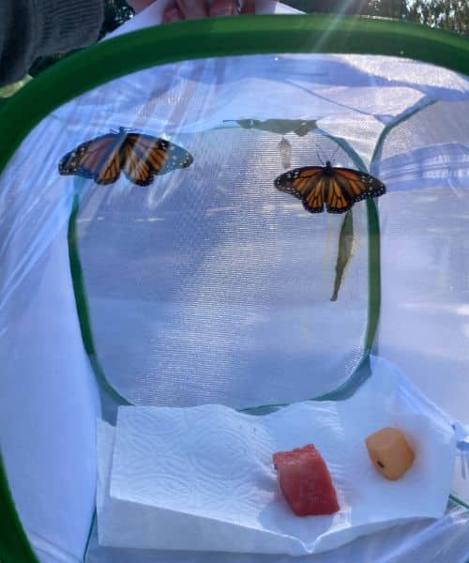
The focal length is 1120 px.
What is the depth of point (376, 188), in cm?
84.1
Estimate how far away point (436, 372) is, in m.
0.85
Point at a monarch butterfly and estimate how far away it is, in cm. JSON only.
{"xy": [124, 158], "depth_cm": 72.9}
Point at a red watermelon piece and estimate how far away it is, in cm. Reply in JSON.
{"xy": [306, 481], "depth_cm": 79.5}
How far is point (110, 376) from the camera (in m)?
0.88
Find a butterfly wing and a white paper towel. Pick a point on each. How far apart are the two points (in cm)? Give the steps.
Butterfly wing: at (152, 158), depth ≈ 75.0 cm
White paper towel: at (238, 472), depth ≈ 82.7 cm
Difference across the image ≈ 23.0 cm
Depth difference = 82.7 - 75.0 = 7.7 cm
Total distance = √(difference across the image² + depth difference²) = √(23.0² + 7.7²) = 24.3 cm
